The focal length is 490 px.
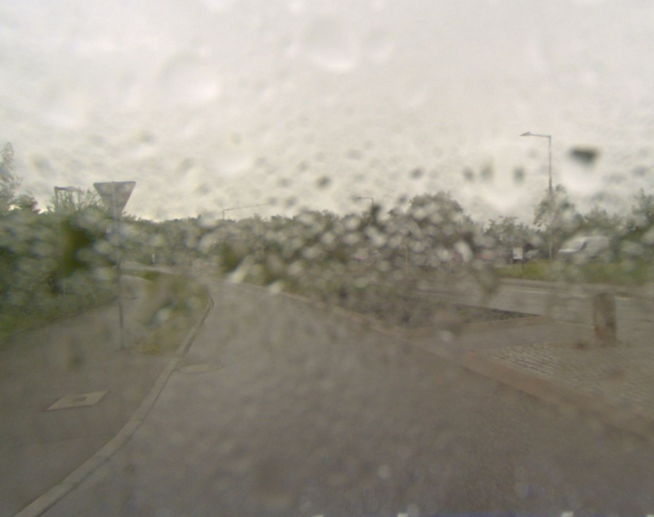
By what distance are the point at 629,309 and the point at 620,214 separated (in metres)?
40.1

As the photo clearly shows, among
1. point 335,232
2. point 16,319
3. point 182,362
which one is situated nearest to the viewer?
point 182,362

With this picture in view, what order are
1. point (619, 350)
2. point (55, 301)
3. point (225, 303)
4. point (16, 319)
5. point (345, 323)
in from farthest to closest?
point (225, 303) → point (55, 301) → point (16, 319) → point (345, 323) → point (619, 350)

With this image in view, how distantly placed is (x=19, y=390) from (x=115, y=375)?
4.10ft

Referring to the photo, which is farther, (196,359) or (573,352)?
(196,359)

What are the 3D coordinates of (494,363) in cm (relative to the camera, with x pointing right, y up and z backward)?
(249, -152, -670)

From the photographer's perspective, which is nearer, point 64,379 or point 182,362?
point 64,379

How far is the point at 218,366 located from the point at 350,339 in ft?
10.6

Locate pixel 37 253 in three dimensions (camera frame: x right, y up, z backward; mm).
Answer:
(-12934, 202, -25101)

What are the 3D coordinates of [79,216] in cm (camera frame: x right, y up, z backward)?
(-1770, 303, -4003)

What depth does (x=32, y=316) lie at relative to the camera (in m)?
16.7

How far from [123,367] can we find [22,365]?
2.37 metres

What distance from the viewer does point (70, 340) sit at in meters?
13.3

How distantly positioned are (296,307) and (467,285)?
11.9 metres

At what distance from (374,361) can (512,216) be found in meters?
53.7

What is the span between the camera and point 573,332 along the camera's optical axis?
31.1ft

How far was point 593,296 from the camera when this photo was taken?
17.3m

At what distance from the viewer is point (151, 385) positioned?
25.2 feet

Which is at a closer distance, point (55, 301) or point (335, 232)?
point (55, 301)

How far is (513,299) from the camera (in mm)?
17976

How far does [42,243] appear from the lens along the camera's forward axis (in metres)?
21.9

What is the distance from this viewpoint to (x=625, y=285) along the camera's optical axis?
19.1m

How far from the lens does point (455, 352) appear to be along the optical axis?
852cm
